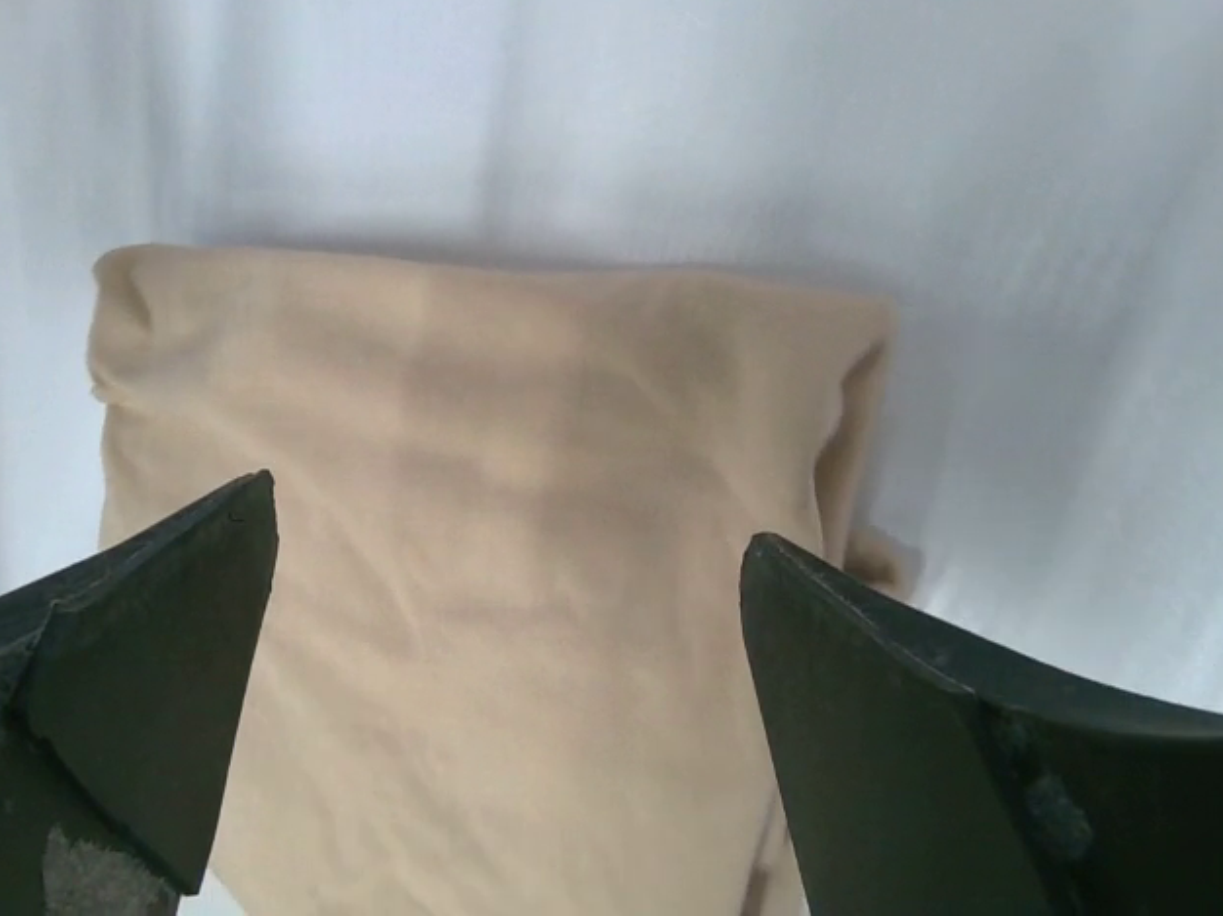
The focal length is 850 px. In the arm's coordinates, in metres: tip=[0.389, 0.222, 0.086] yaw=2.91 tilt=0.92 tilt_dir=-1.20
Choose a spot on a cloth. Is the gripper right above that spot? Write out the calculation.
Cloth: at (536, 438)
Spot straight below the gripper: (637, 495)
Error right in the image ≈ -0.023 m
Error up in the image ≈ 0.011 m
Image right, in the arm's axes = (cos(yaw), sin(yaw)) = (cos(2.91), sin(2.91)) = (-0.973, 0.230)
Image up, in the arm's axes = (-sin(yaw), cos(yaw)) = (-0.230, -0.973)
Move = error right × image right + error up × image up = -0.023 × (-0.973, 0.230) + 0.011 × (-0.230, -0.973) = (0.020, -0.016) m
New position = tip + move = (0.389, 0.222) + (0.020, -0.016) = (0.409, 0.206) m
Distance to move = √(0.020² + (-0.016)²) = 0.026 m
Lined up (within 0.02 m)? 0.026 ≥ 0.02, so no
